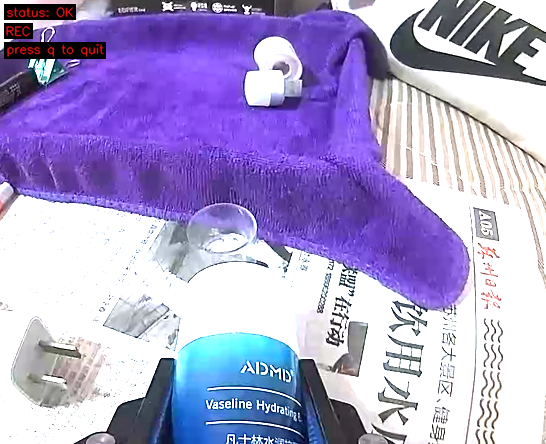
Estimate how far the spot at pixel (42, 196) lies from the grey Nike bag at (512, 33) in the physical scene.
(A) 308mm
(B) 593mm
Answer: A
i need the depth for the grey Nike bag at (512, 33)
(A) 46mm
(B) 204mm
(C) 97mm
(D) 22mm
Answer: B
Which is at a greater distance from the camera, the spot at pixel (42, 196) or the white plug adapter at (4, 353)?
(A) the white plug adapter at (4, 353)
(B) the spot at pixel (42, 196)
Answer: B
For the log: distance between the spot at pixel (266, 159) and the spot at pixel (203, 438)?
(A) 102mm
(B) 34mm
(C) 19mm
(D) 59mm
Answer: A
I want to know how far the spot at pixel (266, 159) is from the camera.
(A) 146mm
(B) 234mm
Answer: A
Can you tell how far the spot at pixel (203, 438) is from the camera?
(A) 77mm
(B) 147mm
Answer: A
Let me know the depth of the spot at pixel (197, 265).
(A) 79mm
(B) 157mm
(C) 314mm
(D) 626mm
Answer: B
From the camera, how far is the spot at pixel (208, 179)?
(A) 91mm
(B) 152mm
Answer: B
